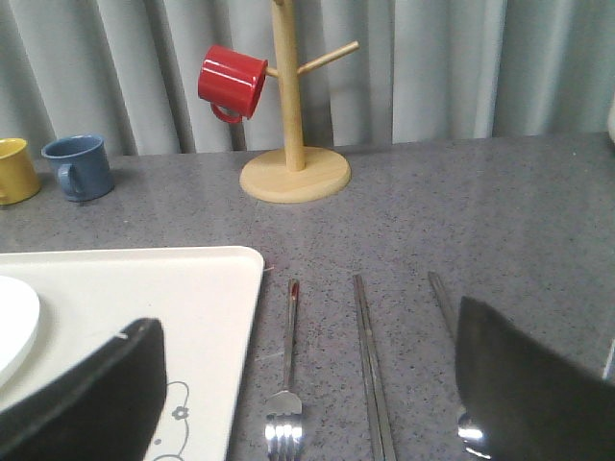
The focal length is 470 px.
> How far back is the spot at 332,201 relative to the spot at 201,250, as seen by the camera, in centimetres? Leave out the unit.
8.9
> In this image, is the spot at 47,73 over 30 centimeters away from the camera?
Yep
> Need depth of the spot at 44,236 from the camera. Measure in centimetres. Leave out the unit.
55.7
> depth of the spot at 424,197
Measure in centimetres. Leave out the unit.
57.1
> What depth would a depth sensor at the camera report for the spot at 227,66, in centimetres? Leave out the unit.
55.2
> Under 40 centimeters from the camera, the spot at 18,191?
Nope
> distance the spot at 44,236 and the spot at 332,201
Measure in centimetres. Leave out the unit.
34.0
